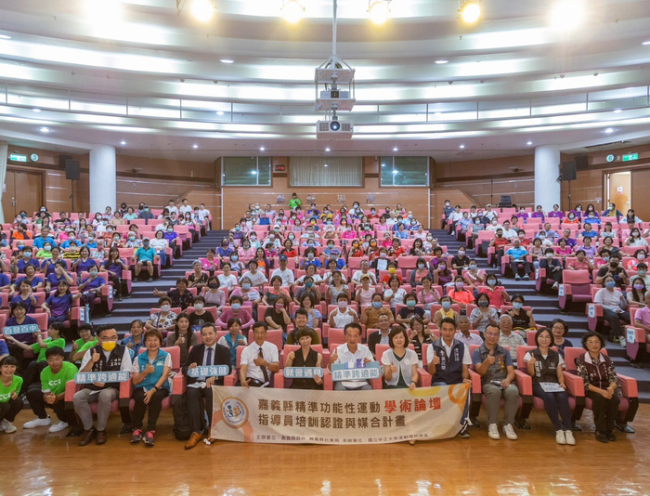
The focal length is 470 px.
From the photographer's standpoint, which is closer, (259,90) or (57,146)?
(259,90)

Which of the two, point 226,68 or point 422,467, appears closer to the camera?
point 422,467

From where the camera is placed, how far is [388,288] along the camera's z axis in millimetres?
7020

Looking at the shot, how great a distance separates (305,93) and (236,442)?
8.55 m

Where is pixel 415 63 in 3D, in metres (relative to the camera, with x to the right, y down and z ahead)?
(1.65, -3.37, 8.61)

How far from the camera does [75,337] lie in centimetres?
664

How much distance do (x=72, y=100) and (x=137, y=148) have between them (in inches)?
154

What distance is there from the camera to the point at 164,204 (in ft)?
58.2

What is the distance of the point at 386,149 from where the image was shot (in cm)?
1526

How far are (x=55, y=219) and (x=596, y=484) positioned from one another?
1314 cm

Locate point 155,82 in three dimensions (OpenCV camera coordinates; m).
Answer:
(-3.64, -3.56, 10.12)

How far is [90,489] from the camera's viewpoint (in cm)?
327

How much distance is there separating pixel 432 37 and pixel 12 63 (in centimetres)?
783

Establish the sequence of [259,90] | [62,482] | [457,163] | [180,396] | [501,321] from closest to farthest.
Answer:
[62,482], [180,396], [501,321], [259,90], [457,163]

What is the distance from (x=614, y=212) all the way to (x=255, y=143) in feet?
33.8

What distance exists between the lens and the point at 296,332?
4816 mm

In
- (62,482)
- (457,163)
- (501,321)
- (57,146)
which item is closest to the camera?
(62,482)

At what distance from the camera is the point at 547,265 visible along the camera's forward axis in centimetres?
828

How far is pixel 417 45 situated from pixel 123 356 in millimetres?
6453

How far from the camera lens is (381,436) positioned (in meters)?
4.04

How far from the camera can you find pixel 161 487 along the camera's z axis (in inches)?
130

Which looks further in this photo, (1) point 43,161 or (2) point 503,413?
(1) point 43,161

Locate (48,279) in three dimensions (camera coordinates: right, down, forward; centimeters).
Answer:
(-428, 48, 730)
